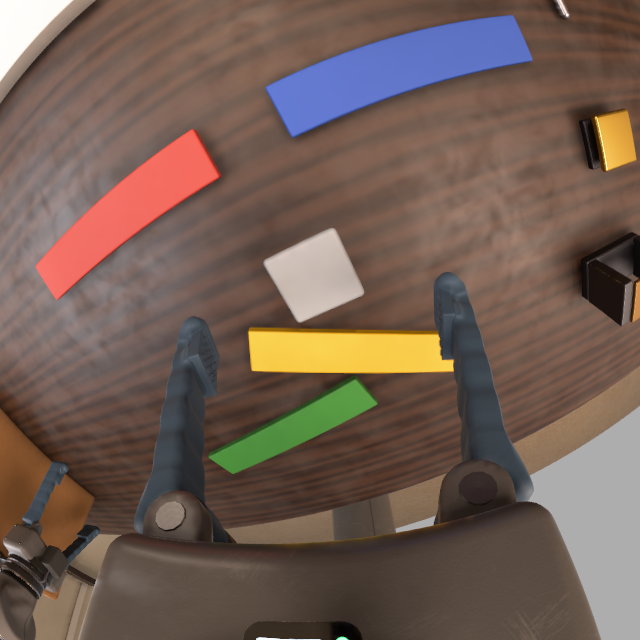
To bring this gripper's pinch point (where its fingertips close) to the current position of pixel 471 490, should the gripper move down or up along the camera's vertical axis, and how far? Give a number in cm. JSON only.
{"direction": "down", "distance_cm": 3.9}

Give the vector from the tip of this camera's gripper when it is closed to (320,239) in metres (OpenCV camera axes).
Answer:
(0.000, -0.048, 0.014)

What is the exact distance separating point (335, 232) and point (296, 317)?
2.47 inches

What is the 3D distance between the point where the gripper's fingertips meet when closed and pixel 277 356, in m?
0.128

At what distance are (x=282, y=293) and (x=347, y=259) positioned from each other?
47mm

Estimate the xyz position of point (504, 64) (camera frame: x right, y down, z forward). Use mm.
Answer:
(147, -203, 170)

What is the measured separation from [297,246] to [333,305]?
0.151 ft

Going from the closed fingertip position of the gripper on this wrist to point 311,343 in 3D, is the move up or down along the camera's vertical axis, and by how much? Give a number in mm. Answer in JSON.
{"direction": "down", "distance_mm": 22}

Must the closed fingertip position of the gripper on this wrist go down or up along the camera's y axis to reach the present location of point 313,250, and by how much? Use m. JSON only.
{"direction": "up", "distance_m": 0.042}

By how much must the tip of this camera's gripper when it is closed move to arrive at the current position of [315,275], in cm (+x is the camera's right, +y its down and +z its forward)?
(-0.3, -2.7, 2.5)

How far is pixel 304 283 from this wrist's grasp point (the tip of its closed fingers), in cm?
3.7

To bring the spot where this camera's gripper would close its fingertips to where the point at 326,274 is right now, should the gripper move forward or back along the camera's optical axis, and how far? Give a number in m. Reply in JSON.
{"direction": "forward", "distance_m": 0.025}

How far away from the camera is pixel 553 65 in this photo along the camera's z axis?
0.169 metres

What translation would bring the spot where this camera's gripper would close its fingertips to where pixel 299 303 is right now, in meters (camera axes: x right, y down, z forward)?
(-0.014, -0.010, 0.034)

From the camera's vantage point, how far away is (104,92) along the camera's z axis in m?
0.177

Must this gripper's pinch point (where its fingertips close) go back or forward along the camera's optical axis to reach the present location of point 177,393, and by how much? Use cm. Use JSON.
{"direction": "back", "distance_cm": 5.6}

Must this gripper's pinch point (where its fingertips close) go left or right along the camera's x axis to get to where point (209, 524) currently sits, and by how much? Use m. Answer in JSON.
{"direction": "left", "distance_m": 0.029}

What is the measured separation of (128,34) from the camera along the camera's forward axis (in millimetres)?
154

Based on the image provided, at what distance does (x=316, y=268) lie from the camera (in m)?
0.199

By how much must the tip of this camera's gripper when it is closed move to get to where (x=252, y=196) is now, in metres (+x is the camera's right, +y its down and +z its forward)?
(-0.052, -0.094, 0.056)
